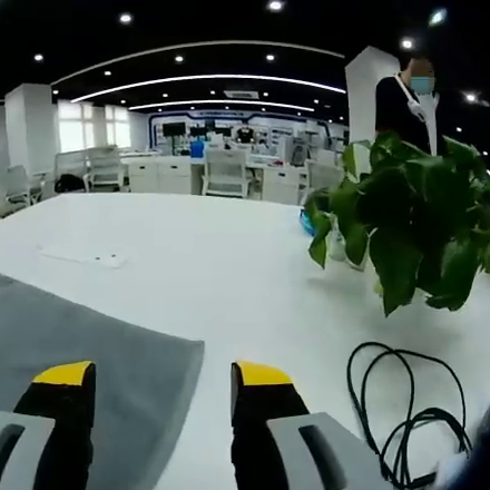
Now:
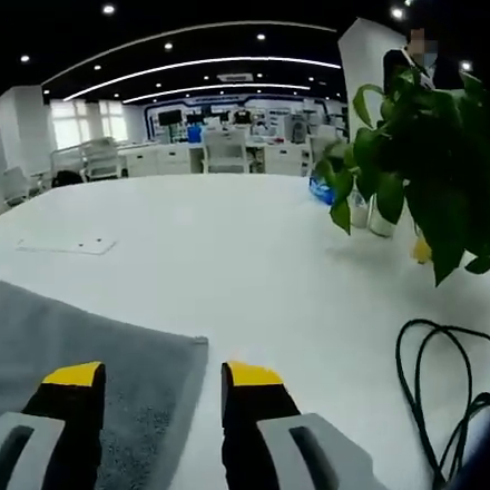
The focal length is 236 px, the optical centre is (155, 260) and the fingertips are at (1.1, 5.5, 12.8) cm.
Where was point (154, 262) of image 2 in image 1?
[160, 279]
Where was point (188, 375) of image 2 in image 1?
[186, 374]
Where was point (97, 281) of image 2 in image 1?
[112, 291]
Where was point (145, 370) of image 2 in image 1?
[149, 367]
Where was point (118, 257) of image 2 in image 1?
[130, 271]
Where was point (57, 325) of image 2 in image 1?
[78, 324]
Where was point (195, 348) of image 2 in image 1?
[193, 350]
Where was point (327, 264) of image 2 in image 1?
[304, 291]
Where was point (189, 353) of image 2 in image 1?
[187, 354]
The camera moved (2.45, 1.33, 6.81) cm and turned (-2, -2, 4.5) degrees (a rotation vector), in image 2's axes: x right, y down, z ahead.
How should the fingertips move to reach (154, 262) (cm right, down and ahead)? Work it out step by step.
In image 1: (160, 279)
Lens distortion: small
With the camera's turn undone = (160, 279) rotated by (2, 2, -4.5) degrees = (169, 270)
Shift in x = 169 - 154 = 15 px
Pixels from centre = 169 - 155 = 14 px
Depth = (focal length · move right - pixels from centre · move ahead) / shift = (236 · 2.45 - 14 · 6.81) / 15 = (578.2 - 95.34) / 15 = 482.86 / 15 = 32.2 cm
Right of the camera = (x - centre x) · depth / focal length = (154 - 155) · 32.2 / 236 = -0.1 cm
Down from the camera = (y - centre y) · depth / focal length = (262 - 260) · 32.2 / 236 = 0.3 cm
From the fingertips = (right, down, depth) - fingertips = (-0.1, 0.3, 32.2) - (1.1, 5.5, 12.8) = (-1.2, -5.2, 19.4) cm
Would closing now pinch that exact spot? no
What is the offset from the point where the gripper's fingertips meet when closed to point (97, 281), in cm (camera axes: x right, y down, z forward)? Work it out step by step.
In image 1: (112, 291)
Lens distortion: small
With the camera's turn undone = (112, 291) rotated by (2, 2, -4.5) degrees = (123, 285)
Shift in x = 123 - 97 = 26 px
Pixels from centre = 123 - 155 = -32 px
Depth = (focal length · move right - pixels from centre · move ahead) / shift = (236 · 2.45 - (-32) · 6.81) / 26 = (578.2 - (-217.92)) / 26 = 796.12 / 26 = 30.6 cm
Right of the camera ≈ -7.7 cm
Down from the camera ≈ 2.8 cm
From the fingertips = (right, down, depth) - fingertips = (-7.7, 2.8, 30.6) - (1.1, 5.5, 12.8) = (-8.8, -2.7, 17.8) cm
Would closing now pinch that exact spot? no
